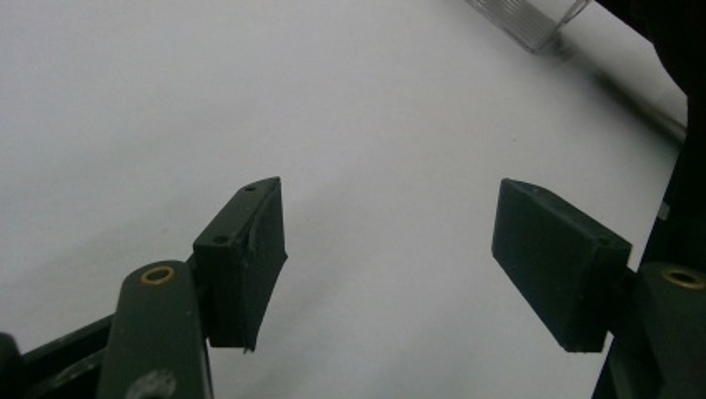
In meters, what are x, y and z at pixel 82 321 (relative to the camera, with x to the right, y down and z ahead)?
(-0.095, 0.043, 0.126)

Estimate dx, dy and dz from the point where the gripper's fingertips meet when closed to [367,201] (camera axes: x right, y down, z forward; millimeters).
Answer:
(-2, -1, 80)

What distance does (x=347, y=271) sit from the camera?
0.169 m

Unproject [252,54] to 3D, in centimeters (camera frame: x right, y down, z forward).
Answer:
(-6.1, -8.9, 21.8)

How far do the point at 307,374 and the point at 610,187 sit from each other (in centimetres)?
26.4

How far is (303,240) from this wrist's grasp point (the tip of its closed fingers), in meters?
0.069

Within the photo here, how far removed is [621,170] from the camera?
0.291 metres

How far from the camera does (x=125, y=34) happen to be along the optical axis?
0.194 m

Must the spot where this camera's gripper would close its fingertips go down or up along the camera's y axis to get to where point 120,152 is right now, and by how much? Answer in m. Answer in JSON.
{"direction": "up", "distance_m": 0.023}

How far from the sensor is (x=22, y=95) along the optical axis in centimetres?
15.8

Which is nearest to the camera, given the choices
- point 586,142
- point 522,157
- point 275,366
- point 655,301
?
point 655,301

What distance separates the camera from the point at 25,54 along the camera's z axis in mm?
168

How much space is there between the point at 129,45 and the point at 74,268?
12.3 cm

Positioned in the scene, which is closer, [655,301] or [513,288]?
[655,301]

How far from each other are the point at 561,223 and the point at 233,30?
21.8cm

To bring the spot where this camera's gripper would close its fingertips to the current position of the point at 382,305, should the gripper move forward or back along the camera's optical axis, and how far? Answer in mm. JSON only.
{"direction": "forward", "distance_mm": 54}

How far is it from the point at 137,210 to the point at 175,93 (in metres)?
0.069

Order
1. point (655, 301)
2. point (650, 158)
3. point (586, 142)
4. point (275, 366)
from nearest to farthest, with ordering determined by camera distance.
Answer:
point (655, 301), point (275, 366), point (586, 142), point (650, 158)

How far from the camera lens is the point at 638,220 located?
0.265 meters

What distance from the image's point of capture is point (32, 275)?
0.127 meters

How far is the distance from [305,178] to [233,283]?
0.117 meters

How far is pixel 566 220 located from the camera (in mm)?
79

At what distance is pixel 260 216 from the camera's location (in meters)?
0.085

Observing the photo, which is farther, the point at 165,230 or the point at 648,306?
the point at 165,230

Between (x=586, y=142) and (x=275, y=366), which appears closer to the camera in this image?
(x=275, y=366)

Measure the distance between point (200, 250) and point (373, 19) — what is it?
262 mm

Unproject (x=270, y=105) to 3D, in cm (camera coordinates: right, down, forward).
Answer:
(-4.6, -5.3, 20.3)
